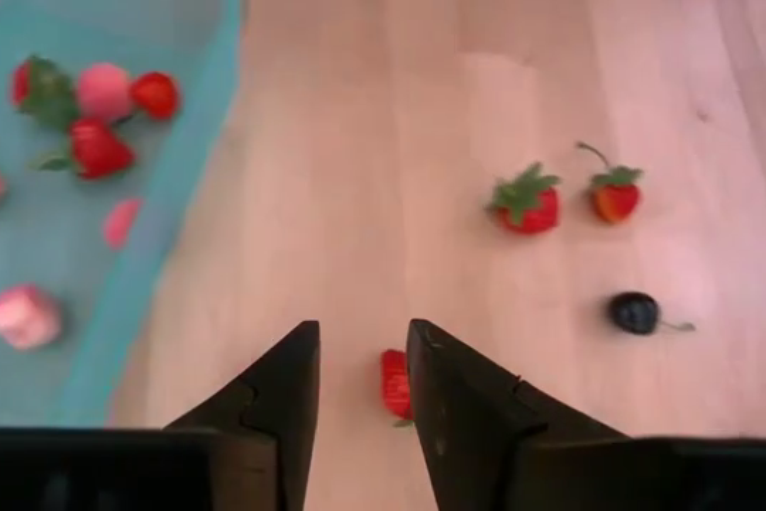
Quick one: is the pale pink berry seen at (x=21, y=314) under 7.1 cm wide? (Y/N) Y
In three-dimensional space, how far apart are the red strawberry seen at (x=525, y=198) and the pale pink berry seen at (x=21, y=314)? 26.8 cm
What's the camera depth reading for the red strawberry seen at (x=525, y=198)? 25.3 cm
